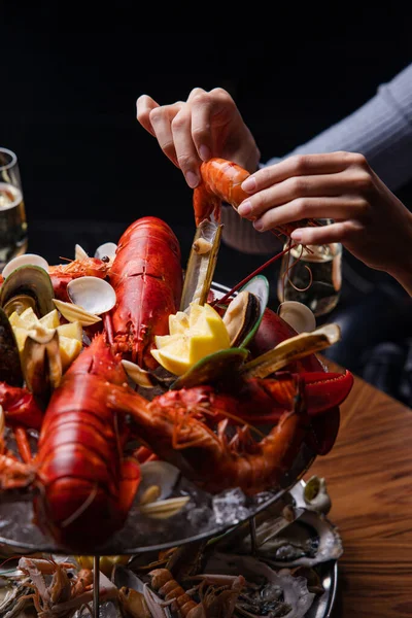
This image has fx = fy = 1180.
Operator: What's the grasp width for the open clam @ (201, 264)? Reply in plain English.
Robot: For the open clam @ (201, 264), the width is 0.028 meters.
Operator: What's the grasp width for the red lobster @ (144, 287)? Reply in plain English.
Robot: For the red lobster @ (144, 287), the width is 0.073 meters.
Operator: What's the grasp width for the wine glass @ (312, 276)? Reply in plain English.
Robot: For the wine glass @ (312, 276), the width is 0.078 meters.
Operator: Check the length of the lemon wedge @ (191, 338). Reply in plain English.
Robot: In real life, the lemon wedge @ (191, 338) is about 0.068 meters long.
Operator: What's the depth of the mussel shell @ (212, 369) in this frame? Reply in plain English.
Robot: Looking through the camera, the mussel shell @ (212, 369) is about 1.010 meters away.
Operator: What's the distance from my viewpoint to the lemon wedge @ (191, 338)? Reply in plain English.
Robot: By my estimate, the lemon wedge @ (191, 338) is 1.029 meters from the camera.
